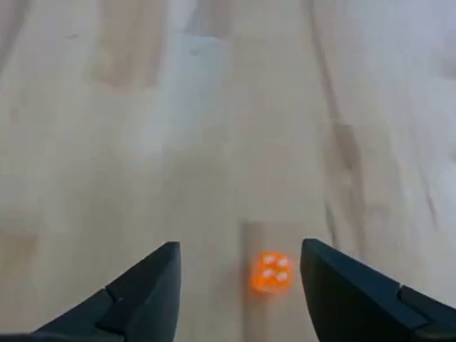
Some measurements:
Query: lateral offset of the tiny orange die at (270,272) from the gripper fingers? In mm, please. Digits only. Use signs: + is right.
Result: 14
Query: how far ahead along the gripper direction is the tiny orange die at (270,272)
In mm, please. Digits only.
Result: 37
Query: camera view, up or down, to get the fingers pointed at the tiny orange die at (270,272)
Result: down
